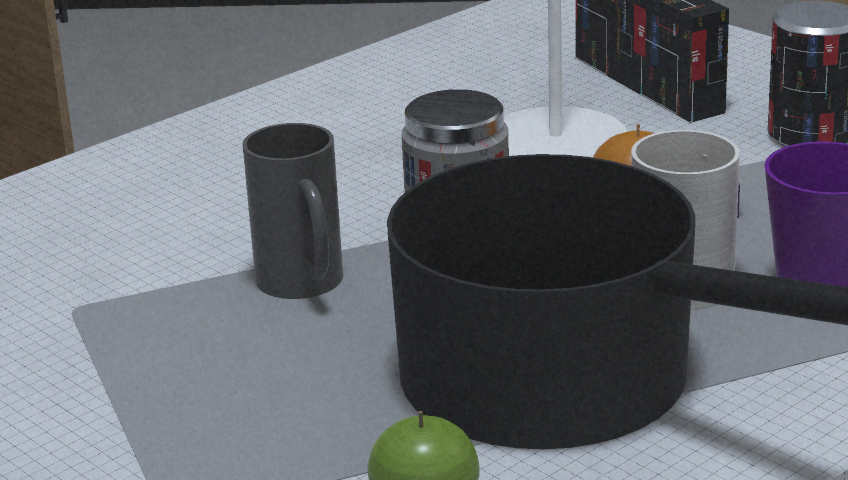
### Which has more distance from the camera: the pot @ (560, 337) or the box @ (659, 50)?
I'd go with the box.

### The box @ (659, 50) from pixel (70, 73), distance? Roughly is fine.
About 2.8 m apart.

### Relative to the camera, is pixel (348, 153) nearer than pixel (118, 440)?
nope

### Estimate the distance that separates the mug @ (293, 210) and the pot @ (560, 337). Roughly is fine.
Roughly 0.3 m.

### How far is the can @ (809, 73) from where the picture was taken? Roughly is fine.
Approximately 1.5 m.

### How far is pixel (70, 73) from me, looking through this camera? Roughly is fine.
The camera is 4.2 m from pixel (70, 73).

